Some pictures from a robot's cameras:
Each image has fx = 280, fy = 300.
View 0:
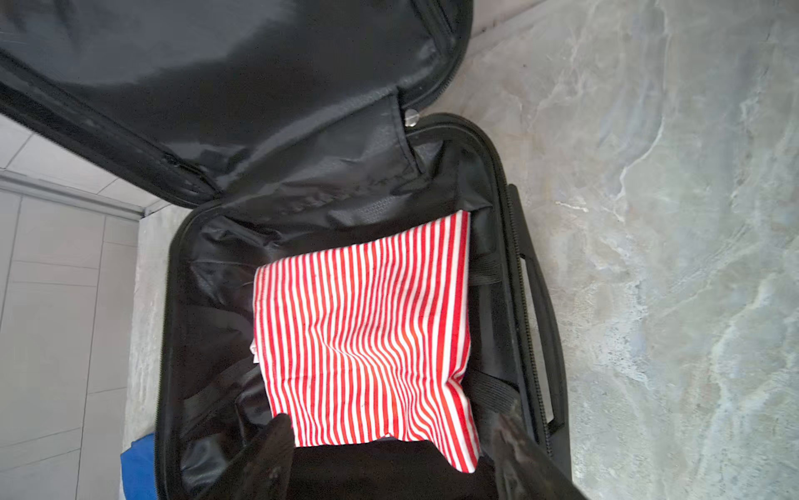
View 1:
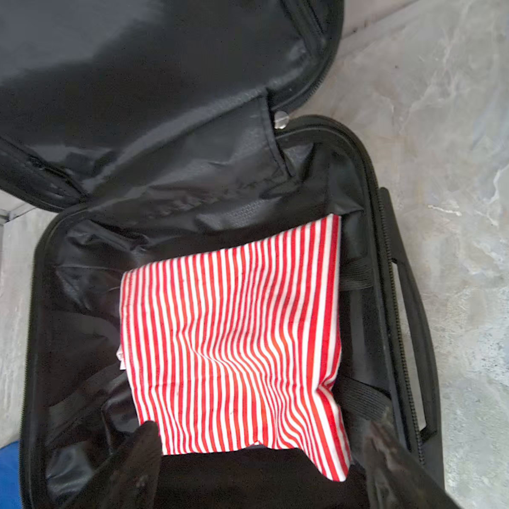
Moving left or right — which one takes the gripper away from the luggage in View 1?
right

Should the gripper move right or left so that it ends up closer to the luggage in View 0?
left

